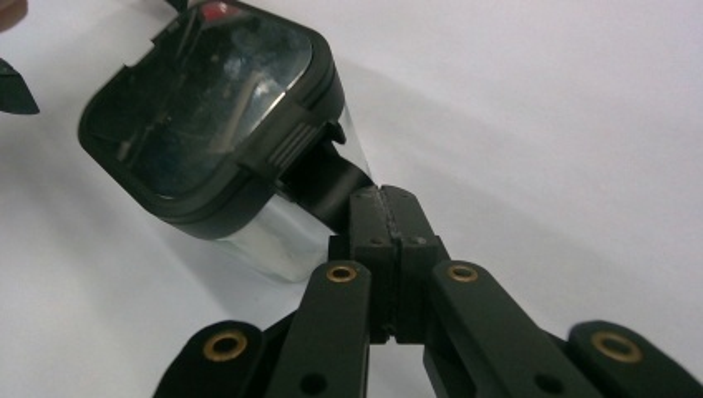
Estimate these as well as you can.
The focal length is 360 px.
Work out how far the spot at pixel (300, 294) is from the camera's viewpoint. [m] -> I'd estimate 0.170 m.
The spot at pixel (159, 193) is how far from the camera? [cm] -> 10.4 cm or so.
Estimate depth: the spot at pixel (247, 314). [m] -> About 0.172 m.
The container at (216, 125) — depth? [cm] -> It's about 11.0 cm away.
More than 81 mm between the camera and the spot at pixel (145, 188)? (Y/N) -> Y
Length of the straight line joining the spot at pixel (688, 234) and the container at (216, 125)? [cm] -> ~18.1 cm
